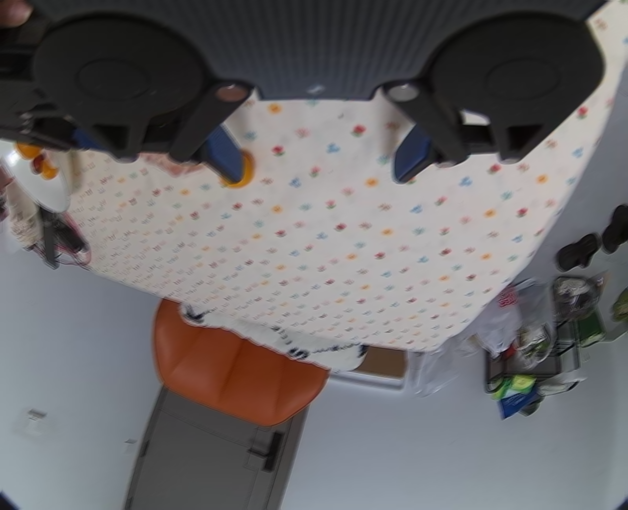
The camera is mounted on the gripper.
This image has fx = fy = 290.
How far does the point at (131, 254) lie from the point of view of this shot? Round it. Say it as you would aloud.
thirty-nine centimetres
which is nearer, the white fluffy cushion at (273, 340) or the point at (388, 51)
the point at (388, 51)
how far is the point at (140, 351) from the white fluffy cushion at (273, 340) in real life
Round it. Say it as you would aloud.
one hundred eight centimetres
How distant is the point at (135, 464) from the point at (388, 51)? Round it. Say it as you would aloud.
two hundred two centimetres
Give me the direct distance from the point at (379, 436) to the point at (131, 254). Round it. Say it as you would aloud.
one hundred forty-six centimetres
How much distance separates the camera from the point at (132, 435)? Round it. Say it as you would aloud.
one hundred fifteen centimetres
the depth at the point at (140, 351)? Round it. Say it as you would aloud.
one hundred twenty-eight centimetres
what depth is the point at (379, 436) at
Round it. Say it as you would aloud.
one hundred twenty-eight centimetres
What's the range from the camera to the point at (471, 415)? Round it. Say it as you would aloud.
one hundred twenty-seven centimetres
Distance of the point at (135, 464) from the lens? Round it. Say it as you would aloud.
one hundred eleven centimetres
